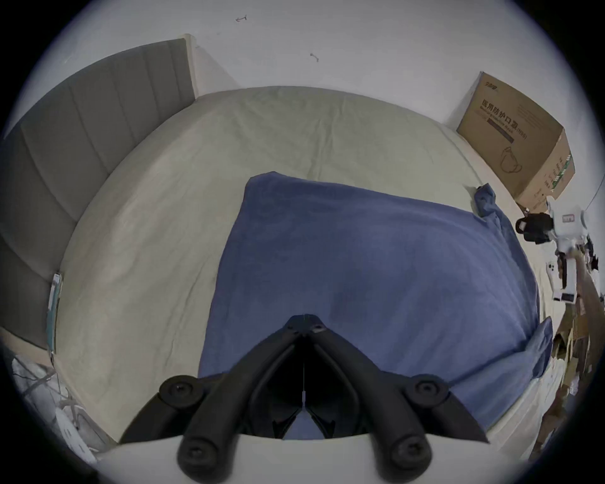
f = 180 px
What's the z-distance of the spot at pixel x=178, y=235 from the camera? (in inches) The depth is 7.5 inches.
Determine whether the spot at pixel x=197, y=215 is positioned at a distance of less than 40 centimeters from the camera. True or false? True.
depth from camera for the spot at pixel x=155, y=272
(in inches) Looks like 6.4 inches.
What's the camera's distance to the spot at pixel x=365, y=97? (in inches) Around 24.5 inches.
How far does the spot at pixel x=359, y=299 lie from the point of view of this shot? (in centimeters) 16.8 centimeters or so.
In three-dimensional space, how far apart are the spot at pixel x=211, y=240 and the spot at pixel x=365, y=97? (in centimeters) Around 89.2 centimeters, point to point.
